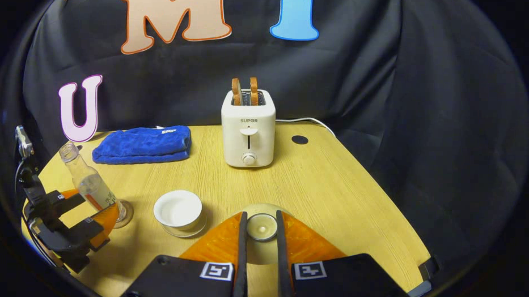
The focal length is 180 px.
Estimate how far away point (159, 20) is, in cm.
38.6
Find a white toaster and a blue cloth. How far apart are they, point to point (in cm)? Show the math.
White toaster: pixel (247, 120), depth ≈ 38.1 cm
Blue cloth: pixel (136, 146), depth ≈ 46.6 cm
Gap across the image ≈ 36.4 cm
Depth gap = 46.6 - 38.1 = 8.5 cm
Total distance = sqrt(gap across the image^2 + depth gap^2) = sqrt(36.4^2 + 8.5^2) = 37.4 cm
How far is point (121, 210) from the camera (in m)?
0.255
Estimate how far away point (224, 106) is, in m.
0.417
